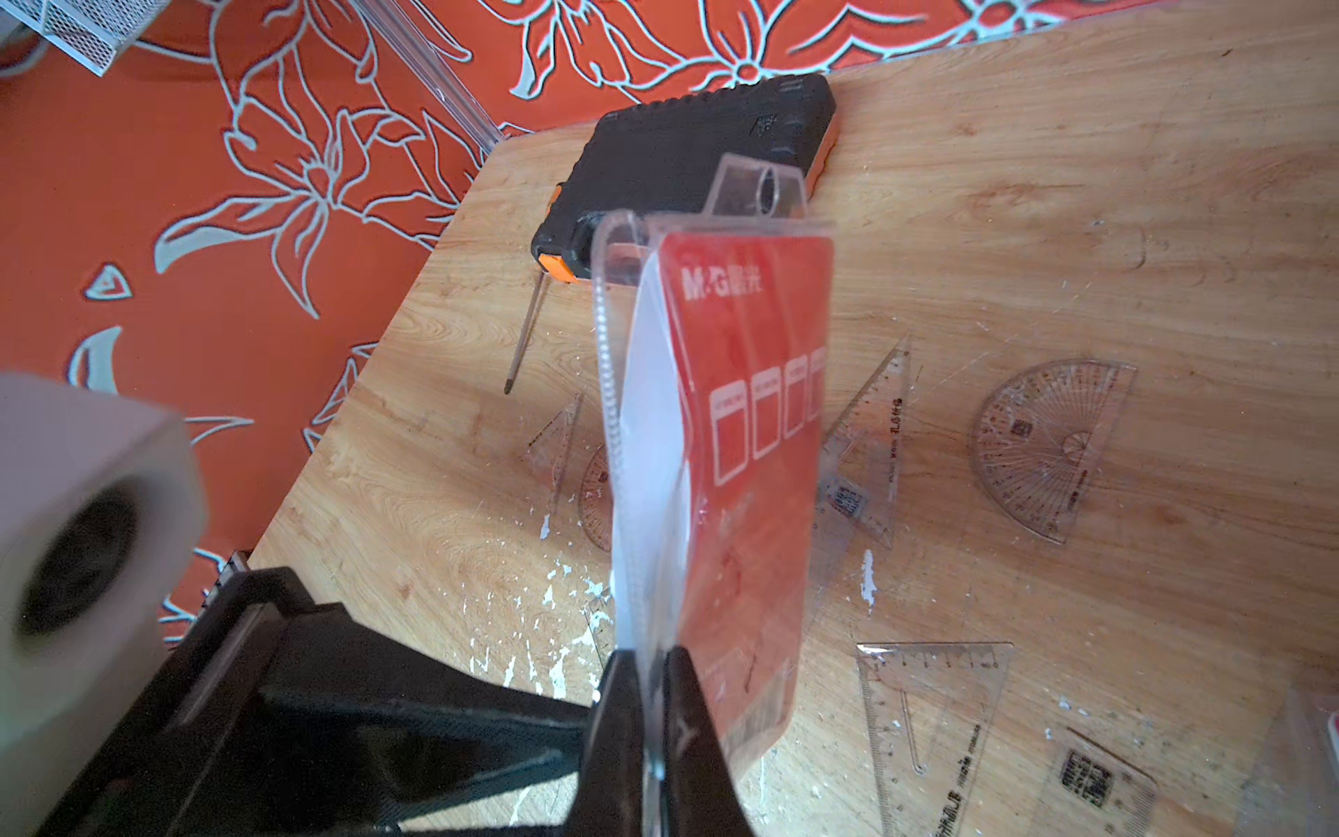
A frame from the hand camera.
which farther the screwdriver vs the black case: screwdriver
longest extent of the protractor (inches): 3.6
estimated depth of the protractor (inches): 9.9
